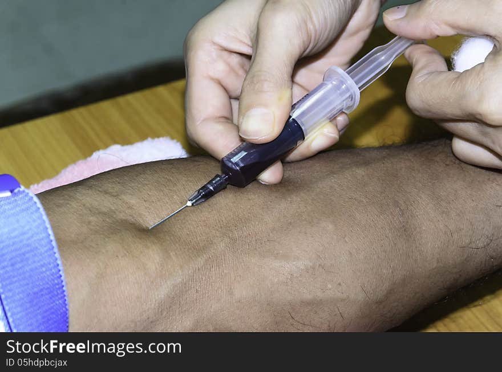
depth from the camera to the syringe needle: 41.4 cm
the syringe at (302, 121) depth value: 43.3 cm
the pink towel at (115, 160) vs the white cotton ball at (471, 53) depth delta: 9.0 cm
